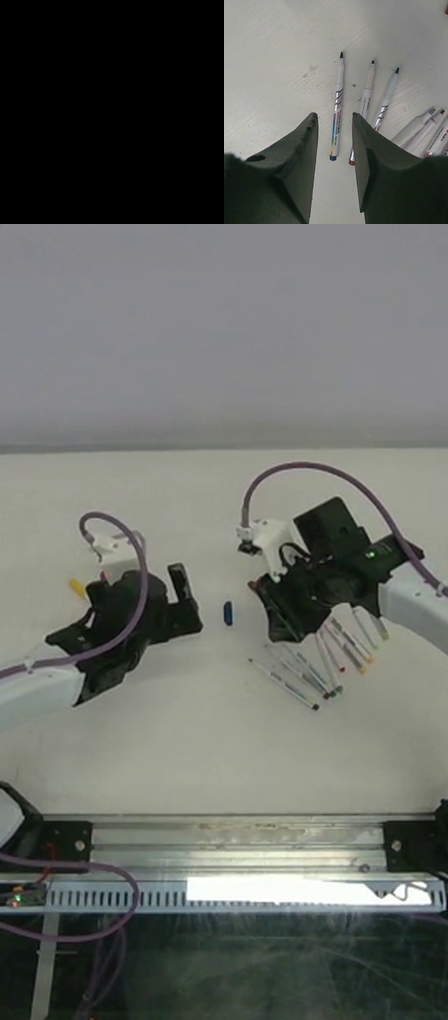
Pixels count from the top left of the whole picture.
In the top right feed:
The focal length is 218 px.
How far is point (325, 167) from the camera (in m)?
0.288
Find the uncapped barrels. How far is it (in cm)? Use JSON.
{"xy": [337, 107], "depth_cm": 26.3}
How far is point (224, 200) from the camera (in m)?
0.032
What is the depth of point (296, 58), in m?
0.260
